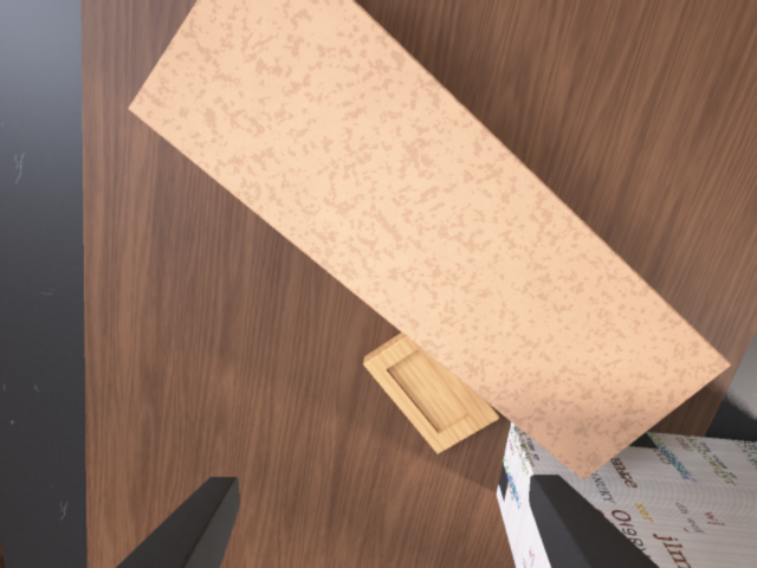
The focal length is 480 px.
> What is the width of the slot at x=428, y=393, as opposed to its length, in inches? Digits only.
0.9
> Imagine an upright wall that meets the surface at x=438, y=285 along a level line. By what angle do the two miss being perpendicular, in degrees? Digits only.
0
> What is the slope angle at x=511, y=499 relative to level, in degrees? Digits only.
90
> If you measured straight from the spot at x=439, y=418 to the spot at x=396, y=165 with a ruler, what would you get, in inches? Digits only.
6.5
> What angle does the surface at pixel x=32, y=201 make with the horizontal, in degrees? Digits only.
0
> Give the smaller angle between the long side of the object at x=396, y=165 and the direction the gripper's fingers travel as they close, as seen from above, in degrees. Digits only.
42
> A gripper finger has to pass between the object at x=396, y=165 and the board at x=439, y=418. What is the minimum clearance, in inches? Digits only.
0.2
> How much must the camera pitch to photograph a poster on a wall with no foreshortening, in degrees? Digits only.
71
